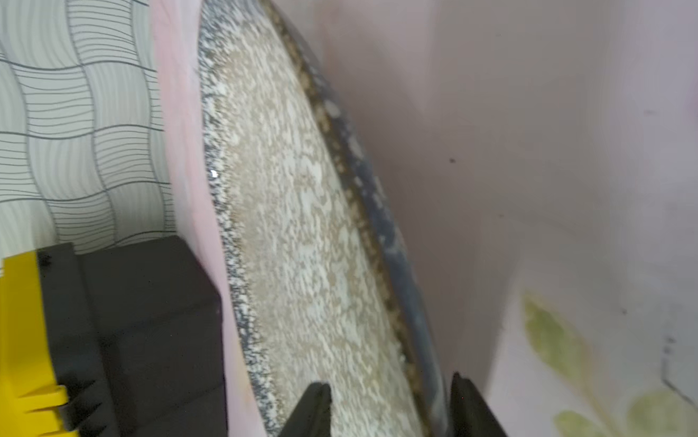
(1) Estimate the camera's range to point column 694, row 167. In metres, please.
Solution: The estimated depth of point column 694, row 167 from the camera is 0.072 metres.
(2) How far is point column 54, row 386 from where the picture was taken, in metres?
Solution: Point column 54, row 386 lies at roughly 0.299 metres from the camera.
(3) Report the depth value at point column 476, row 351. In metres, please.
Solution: Measured from the camera, point column 476, row 351 is 0.134 metres away.
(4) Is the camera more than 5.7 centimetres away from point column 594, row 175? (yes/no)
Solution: yes
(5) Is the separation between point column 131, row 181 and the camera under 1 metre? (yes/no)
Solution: yes
